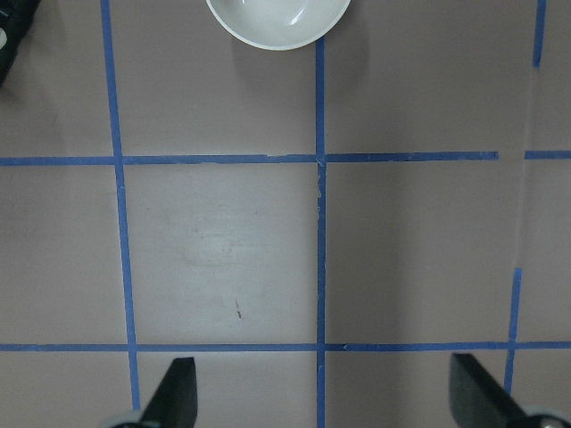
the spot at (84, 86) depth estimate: 47.5 cm.
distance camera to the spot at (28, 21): 45.9 cm.
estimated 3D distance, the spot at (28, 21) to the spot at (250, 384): 50.4 cm.
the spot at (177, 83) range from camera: 47.4 cm.
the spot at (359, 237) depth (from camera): 50.2 cm.
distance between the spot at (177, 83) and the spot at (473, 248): 40.1 cm.
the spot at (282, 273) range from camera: 51.1 cm.
